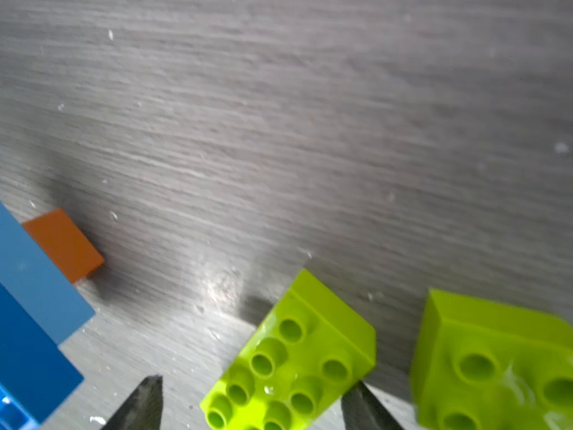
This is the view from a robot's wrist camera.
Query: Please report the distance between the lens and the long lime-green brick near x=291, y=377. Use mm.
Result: 89
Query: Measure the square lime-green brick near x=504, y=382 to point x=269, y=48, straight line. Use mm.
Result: 108
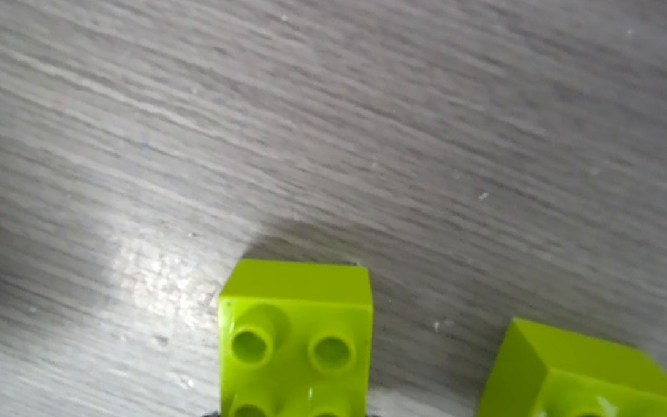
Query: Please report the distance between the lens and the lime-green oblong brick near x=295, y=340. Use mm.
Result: 80
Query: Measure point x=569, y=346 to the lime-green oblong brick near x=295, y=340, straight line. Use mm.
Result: 62
